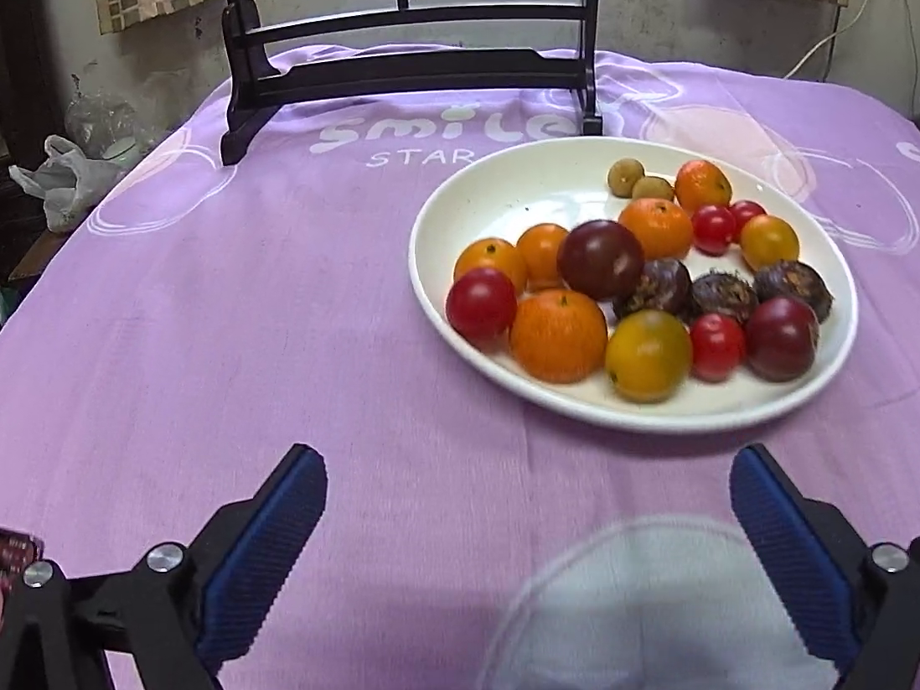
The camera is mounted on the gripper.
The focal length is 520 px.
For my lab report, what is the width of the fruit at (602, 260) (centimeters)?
4.0cm.
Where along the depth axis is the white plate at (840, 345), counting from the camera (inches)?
8.6in.
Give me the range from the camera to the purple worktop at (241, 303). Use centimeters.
28.0cm.
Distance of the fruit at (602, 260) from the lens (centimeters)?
23.3cm.
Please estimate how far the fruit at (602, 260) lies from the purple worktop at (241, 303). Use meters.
0.215m.
